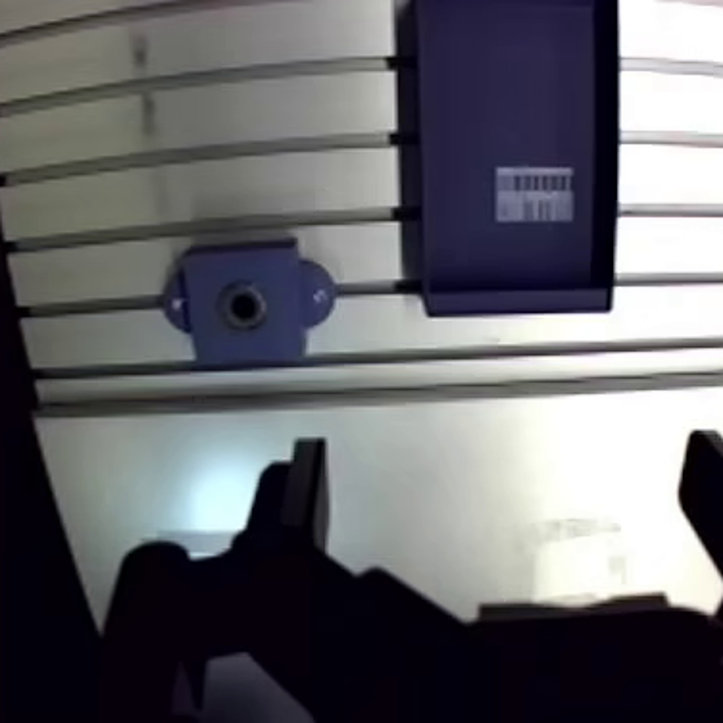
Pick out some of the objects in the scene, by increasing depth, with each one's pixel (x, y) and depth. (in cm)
blue rectangular tray: [518, 99], 44.2 cm
blue block with hole: [239, 304], 47.8 cm

